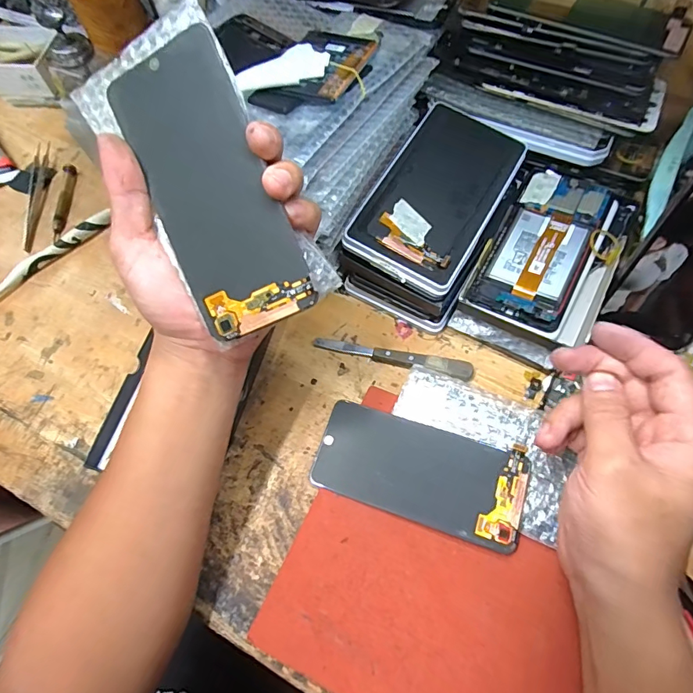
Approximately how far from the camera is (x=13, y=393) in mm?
382

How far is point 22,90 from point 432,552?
2.225 ft

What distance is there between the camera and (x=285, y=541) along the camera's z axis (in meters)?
0.325

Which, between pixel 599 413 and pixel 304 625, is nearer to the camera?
pixel 599 413

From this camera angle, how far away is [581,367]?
258mm

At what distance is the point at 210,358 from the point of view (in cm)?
27.0

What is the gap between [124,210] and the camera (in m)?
0.236

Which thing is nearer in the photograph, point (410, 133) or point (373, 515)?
point (373, 515)

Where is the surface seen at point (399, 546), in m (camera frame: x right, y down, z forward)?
(0.038, 0.144, 0.318)

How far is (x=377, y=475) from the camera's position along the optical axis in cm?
34.0

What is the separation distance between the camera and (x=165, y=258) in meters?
0.247

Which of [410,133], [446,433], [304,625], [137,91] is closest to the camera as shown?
[137,91]

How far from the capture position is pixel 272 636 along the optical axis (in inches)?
11.65

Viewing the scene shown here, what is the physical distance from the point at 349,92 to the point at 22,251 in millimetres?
361

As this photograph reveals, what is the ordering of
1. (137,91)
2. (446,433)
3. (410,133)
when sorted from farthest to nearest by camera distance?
(410,133) > (446,433) > (137,91)

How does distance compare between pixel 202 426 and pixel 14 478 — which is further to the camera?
pixel 14 478

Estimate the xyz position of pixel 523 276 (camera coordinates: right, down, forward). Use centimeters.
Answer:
(14.4, -5.7, 35.8)

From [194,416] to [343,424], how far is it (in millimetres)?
123

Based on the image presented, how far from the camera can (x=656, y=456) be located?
224 millimetres

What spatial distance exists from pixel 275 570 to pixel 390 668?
9.8 centimetres

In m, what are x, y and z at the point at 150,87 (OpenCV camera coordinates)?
(-0.104, -0.137, 0.233)

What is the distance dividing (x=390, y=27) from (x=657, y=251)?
0.888 feet

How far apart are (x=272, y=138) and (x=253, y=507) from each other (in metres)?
0.258
